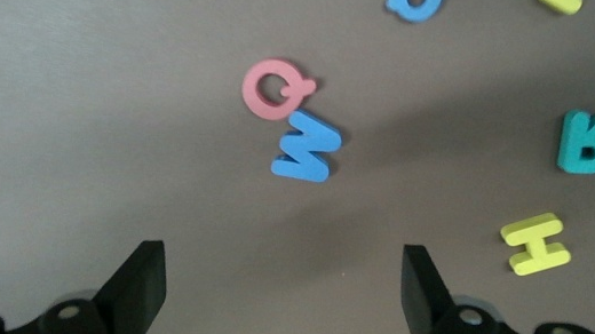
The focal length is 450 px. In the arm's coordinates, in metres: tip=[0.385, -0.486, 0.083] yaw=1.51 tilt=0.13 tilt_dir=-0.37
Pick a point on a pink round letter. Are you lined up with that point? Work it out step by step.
Pink round letter: pixel (299, 86)
Where the gripper would land: (298, 181)
Offset right in the image ≈ 0.002 m
Offset up in the image ≈ 0.054 m
Image right, in the arm's axes = (cos(yaw), sin(yaw)) = (cos(1.51), sin(1.51)) = (0.061, 0.998)
Image up, in the arm's axes = (-sin(yaw), cos(yaw)) = (-0.998, 0.061)
Move = offset right · image right + offset up · image up = 0.002 · (0.061, 0.998) + 0.054 · (-0.998, 0.061) = (-0.054, 0.005) m
Goal = tip + move = (0.385, -0.486) + (-0.054, 0.005) = (0.331, -0.481) m
Length of the move = √((-0.054)² + 0.005²) = 0.054 m
Lined up (within 0.02 m)? 0.054 ≥ 0.02, so no
